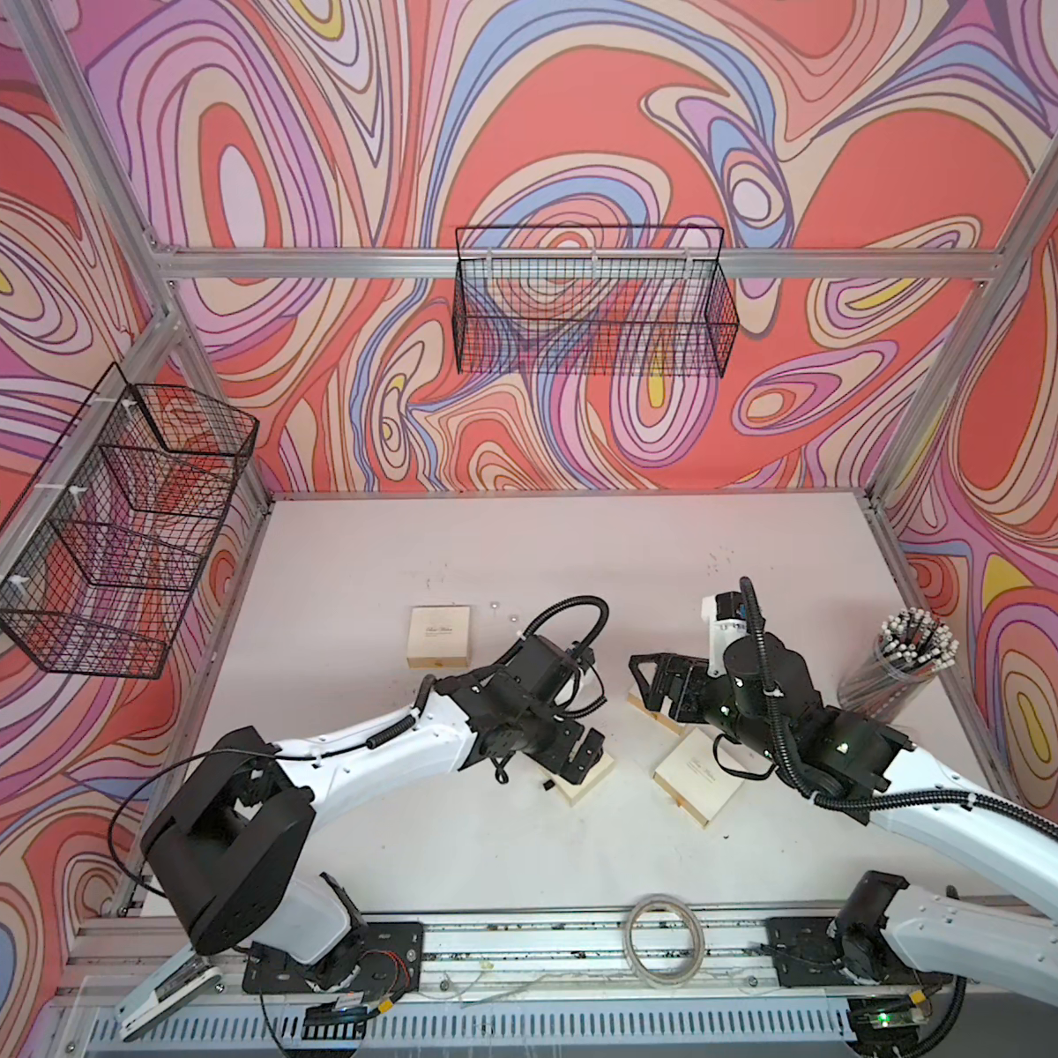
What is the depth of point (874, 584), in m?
1.119
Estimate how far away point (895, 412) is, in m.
1.131
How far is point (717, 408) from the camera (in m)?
1.127
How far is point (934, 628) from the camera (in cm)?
83.2
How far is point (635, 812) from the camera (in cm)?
85.5
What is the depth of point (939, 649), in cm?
80.0
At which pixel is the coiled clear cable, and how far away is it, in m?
(687, 911), 0.762 m
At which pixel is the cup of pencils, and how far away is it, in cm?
(907, 650), 80.6 cm
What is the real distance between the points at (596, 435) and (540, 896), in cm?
74.6
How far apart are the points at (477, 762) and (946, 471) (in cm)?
91.8
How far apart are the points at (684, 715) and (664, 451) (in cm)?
63.5
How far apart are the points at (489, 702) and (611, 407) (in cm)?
66.5
